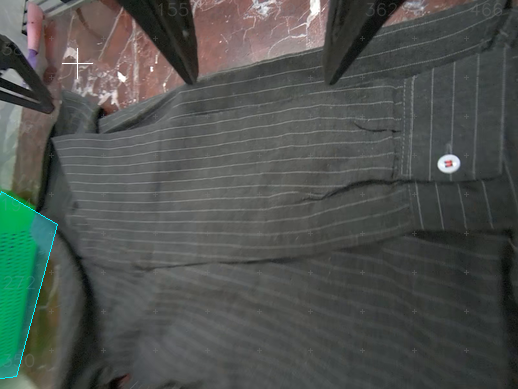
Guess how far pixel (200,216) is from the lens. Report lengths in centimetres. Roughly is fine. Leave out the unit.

25

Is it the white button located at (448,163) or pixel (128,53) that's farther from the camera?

pixel (128,53)

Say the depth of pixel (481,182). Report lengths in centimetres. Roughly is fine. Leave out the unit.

14

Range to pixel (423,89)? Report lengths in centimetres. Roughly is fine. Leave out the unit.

16

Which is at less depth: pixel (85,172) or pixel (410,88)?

pixel (410,88)

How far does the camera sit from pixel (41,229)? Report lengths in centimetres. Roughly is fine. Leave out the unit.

38

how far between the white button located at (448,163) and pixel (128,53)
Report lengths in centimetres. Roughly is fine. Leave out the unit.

44

